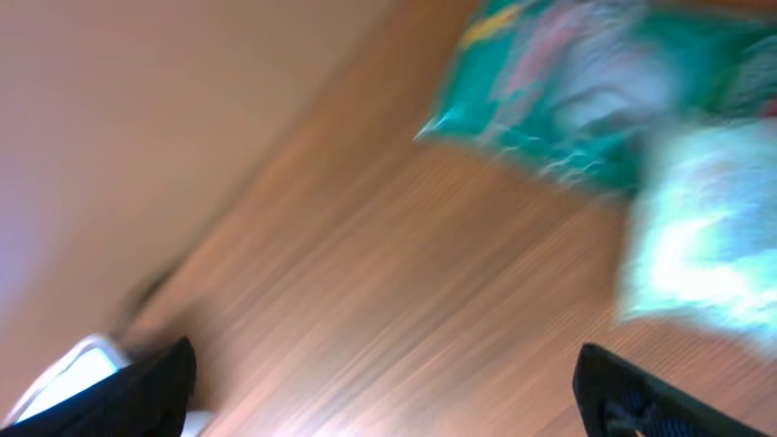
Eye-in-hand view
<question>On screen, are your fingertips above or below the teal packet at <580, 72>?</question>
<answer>In the picture, the fingertips are below the teal packet at <580, 72>.</answer>
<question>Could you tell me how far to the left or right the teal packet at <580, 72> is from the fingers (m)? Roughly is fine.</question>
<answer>The off-center distance of the teal packet at <580, 72> from the gripper centerline is 0.14 m right.</answer>
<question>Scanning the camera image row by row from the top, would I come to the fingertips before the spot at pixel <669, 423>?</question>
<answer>Yes.</answer>
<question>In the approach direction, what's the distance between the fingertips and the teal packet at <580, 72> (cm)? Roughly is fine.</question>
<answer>Along the gripper's pointing direction, the teal packet at <580, 72> lies ahead of the fingertips by 23 cm.</answer>
